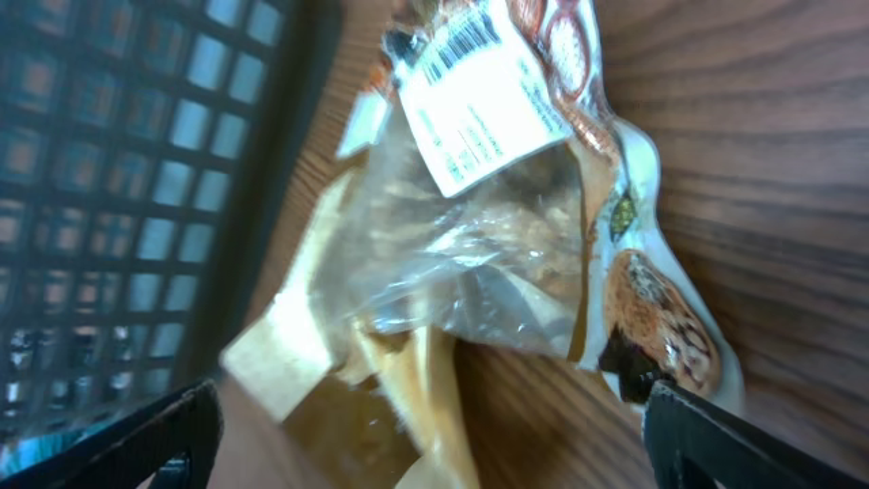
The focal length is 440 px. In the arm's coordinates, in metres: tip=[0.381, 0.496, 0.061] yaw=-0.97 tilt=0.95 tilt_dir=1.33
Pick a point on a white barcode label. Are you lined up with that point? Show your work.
White barcode label: pixel (474, 88)
Spot straight below the gripper: (572, 384)
Error right in the picture ≈ 0.004 m
Error up in the picture ≈ 0.080 m
Picture right, in the arm's axes = (cos(yaw), sin(yaw)) = (cos(-0.97), sin(-0.97)) = (0.565, -0.825)
Picture up, in the arm's axes = (-sin(yaw), cos(yaw)) = (0.825, 0.565)
Move = error right * picture right + error up * picture up = 0.004 * (0.565, -0.825) + 0.080 * (0.825, 0.565) = (0.068, 0.042) m
Target = tip + move = (0.381, 0.496) + (0.068, 0.042) = (0.449, 0.538) m
Distance to move = sqrt(0.068^2 + 0.042^2) = 0.080 m
Lined up (within 0.02 m)? 0.080 >= 0.02, so no
